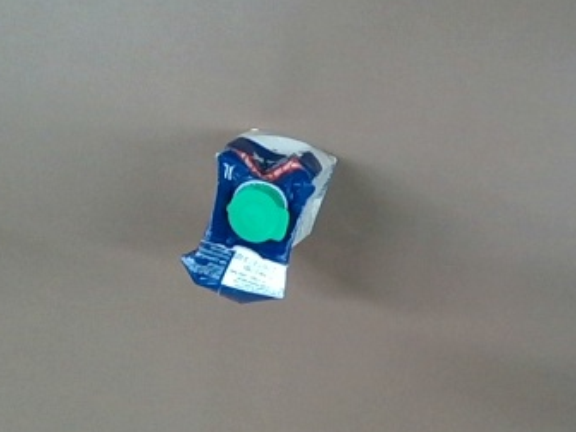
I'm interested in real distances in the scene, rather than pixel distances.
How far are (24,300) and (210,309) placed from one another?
0.540ft

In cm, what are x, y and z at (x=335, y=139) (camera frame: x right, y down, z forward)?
(4.0, -6.3, 55.3)

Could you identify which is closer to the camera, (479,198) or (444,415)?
(479,198)

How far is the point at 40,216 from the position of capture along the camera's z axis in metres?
0.60

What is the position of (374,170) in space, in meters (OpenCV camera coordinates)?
(0.073, -0.038, 0.553)

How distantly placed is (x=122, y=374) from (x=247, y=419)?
0.391 feet

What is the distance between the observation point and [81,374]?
61.7cm

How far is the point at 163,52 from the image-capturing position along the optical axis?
22.04 inches

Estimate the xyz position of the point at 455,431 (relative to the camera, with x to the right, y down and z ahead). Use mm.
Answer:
(151, 195, 582)

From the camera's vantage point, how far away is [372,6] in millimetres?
532

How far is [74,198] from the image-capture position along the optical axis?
0.59 m

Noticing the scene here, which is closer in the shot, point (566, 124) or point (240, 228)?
point (240, 228)

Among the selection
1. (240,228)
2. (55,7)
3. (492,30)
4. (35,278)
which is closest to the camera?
(240,228)

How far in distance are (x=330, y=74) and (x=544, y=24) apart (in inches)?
6.98

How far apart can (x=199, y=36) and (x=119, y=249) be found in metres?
0.19

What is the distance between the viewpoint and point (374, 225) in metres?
0.56

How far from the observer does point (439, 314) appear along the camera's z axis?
1.857 feet

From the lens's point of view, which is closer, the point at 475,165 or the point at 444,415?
the point at 475,165

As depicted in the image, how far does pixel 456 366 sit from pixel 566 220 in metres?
0.16

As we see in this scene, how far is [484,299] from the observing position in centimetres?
55.8

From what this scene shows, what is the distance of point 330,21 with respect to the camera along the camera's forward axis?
1.766ft

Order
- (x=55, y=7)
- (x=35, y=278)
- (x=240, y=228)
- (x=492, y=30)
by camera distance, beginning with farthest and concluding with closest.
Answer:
(x=35, y=278) → (x=55, y=7) → (x=492, y=30) → (x=240, y=228)

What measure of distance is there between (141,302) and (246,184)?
262 millimetres
